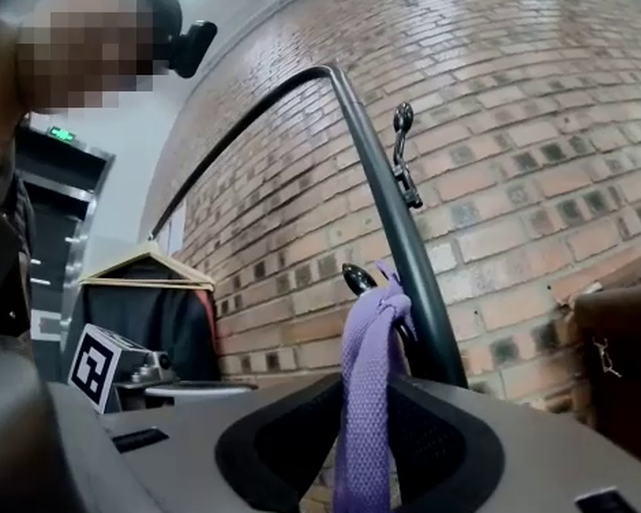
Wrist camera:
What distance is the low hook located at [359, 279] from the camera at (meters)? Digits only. 0.153
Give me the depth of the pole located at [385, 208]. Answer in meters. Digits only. 0.150
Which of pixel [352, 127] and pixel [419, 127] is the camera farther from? pixel [419, 127]
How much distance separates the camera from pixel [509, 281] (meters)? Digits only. 0.244
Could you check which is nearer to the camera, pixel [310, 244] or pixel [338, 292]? pixel [338, 292]
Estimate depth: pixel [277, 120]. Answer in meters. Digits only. 0.755
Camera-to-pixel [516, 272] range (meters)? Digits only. 0.240
